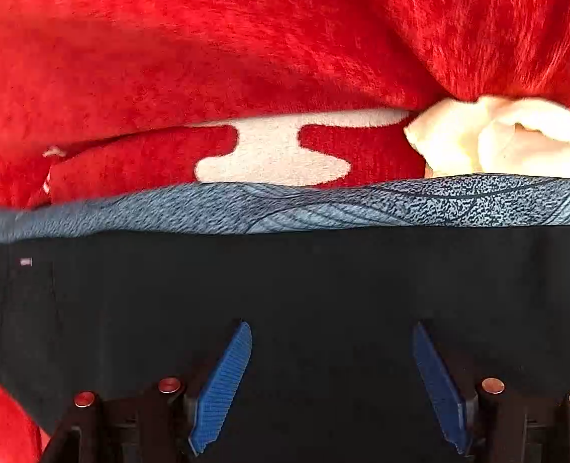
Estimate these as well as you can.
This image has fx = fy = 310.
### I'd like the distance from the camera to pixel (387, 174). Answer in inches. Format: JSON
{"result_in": 6.8}

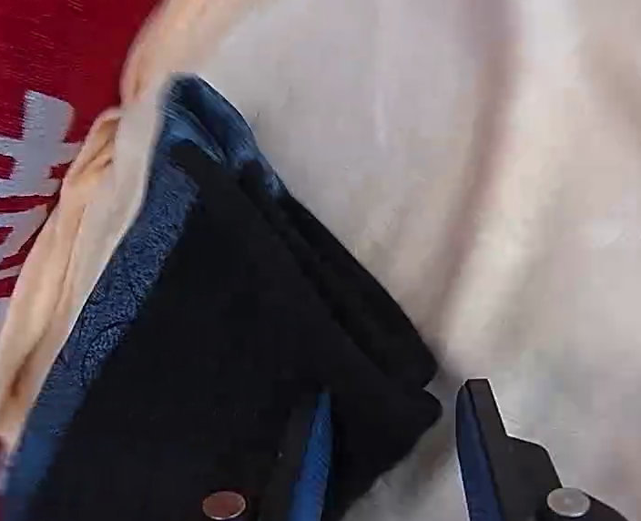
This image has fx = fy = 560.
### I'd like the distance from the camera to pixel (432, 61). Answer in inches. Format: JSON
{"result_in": 7.0}

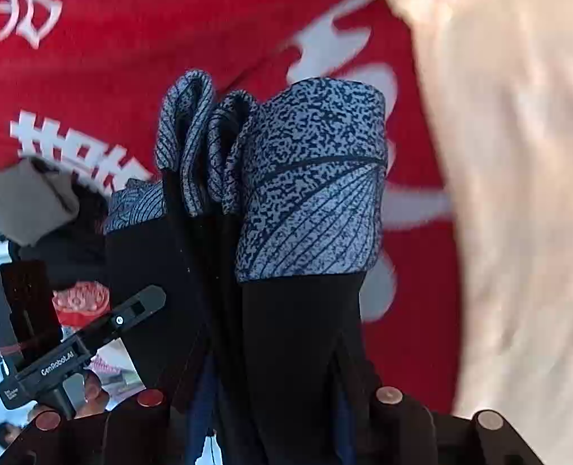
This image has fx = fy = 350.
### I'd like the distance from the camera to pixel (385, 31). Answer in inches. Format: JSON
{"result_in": 8.4}

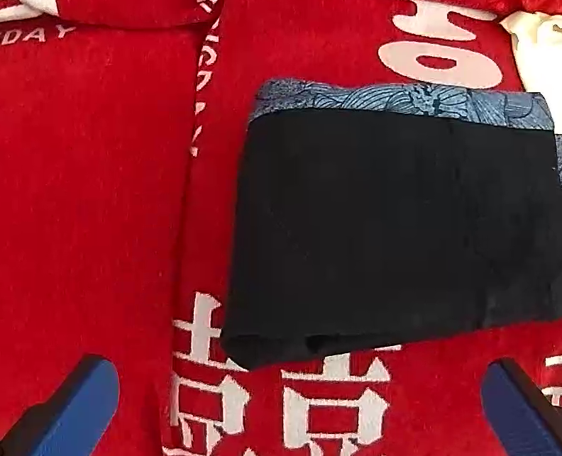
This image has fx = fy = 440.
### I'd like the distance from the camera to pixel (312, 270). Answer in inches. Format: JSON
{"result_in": 11.1}

